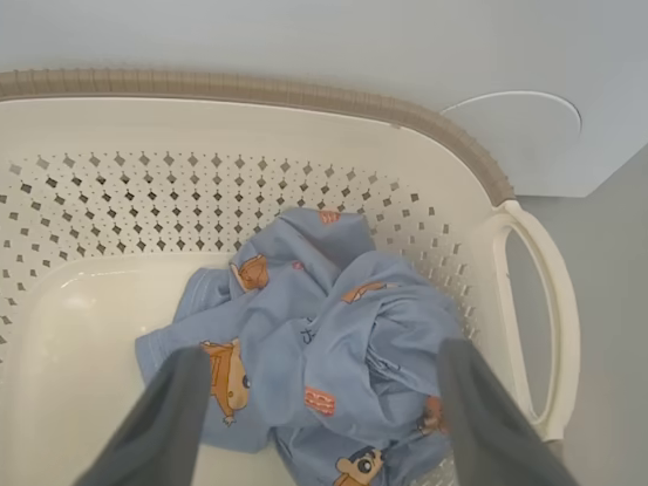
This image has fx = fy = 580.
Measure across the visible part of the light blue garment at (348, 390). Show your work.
True size: about 17.0 cm
Edges: (218, 269), (432, 468)
Size in the image = sqrt((432 - 218)^2 + (468 - 269)^2) = 292 px
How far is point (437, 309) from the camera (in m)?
0.265
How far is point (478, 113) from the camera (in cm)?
32.3
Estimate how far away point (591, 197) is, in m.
0.456
